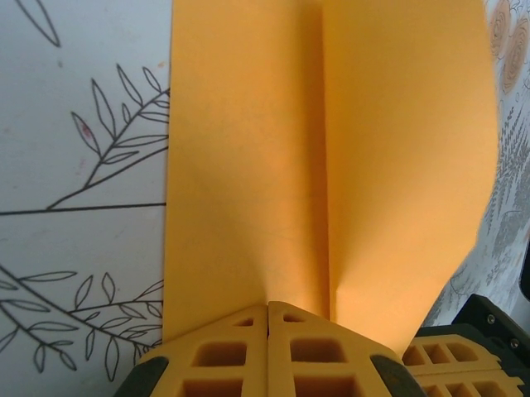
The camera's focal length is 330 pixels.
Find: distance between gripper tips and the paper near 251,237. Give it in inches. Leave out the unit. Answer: 1
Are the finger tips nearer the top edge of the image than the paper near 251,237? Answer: no
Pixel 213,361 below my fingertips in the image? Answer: yes
